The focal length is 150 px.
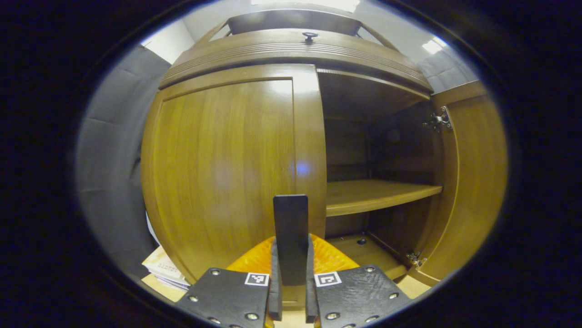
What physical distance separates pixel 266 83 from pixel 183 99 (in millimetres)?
132

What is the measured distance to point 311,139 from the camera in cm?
16.8

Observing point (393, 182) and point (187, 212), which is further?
point (393, 182)

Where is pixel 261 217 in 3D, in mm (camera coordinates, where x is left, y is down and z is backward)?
(35, 71, -166)

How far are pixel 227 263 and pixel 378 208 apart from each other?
0.263 meters

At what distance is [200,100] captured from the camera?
15.6 centimetres

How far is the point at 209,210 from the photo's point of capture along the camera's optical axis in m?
0.162

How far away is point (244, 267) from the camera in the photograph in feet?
0.262

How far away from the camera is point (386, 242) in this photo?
395 mm

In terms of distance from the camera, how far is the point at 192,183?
160 millimetres

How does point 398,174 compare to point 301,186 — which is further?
point 398,174

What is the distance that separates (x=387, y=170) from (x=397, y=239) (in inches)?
11.19

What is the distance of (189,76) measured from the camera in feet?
0.513

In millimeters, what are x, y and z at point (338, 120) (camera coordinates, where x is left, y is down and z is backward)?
(-188, -204, -517)

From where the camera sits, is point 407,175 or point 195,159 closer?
point 195,159

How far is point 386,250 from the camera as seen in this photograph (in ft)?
1.211

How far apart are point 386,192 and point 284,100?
0.889 ft

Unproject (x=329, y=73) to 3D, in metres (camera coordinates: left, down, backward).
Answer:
(-0.061, -0.166, -0.178)

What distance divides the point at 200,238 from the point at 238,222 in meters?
0.080

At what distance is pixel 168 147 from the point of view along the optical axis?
15.6cm

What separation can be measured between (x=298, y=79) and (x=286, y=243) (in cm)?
21.8
